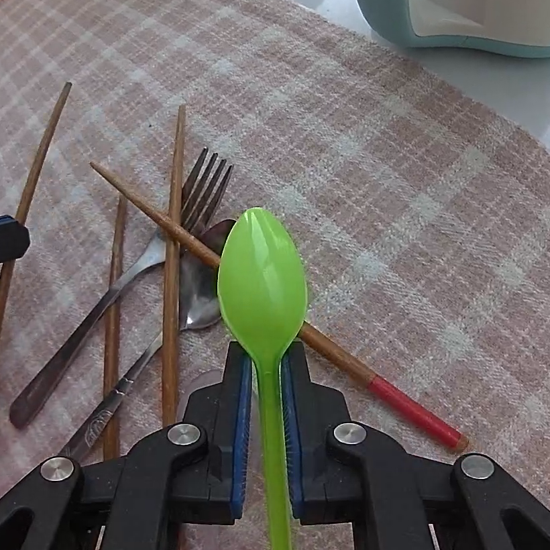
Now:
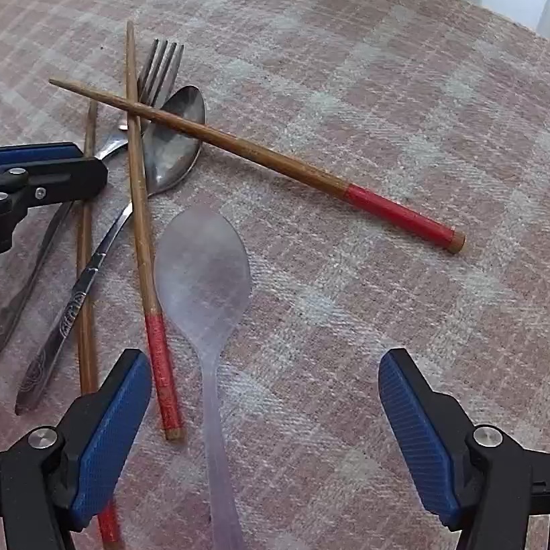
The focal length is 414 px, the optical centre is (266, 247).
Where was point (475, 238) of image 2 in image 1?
[478, 440]
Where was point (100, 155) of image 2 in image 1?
[133, 264]
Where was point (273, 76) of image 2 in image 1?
[325, 220]
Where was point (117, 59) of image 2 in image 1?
[165, 146]
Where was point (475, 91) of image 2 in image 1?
[526, 276]
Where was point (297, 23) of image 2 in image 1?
[361, 150]
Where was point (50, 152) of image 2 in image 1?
moved
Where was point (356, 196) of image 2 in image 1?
[378, 389]
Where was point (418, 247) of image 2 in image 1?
[423, 442]
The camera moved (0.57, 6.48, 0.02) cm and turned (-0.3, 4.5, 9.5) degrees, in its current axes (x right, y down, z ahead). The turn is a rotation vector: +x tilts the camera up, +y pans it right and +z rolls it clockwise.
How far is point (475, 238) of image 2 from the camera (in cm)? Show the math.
Match in image 1: (478, 440)
Lens distortion: too large to triangulate
Depth by eye ~ 14.2 cm
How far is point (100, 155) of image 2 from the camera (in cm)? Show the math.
Match in image 1: (133, 264)
Lens distortion: too large to triangulate
Depth by eye ~ 18.6 cm
